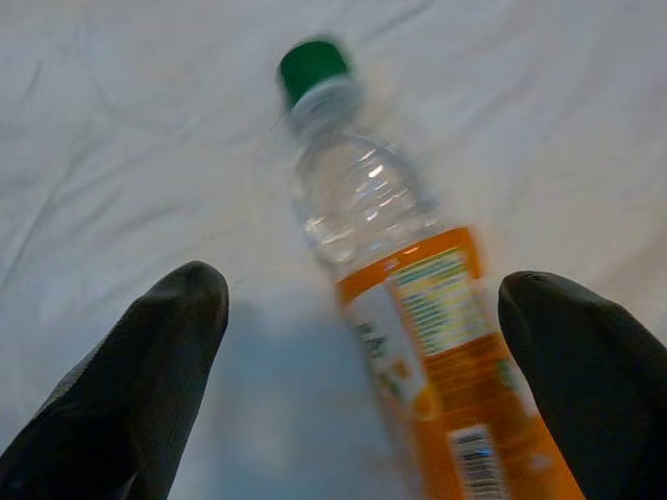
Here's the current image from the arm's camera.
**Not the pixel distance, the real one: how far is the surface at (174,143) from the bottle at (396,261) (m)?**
0.117 m

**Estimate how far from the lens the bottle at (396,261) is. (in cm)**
14.0 cm

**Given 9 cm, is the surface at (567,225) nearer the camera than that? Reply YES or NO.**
NO

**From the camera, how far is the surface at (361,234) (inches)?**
7.0 in

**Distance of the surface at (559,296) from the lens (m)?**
0.081 m

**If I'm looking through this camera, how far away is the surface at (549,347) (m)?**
0.082 m

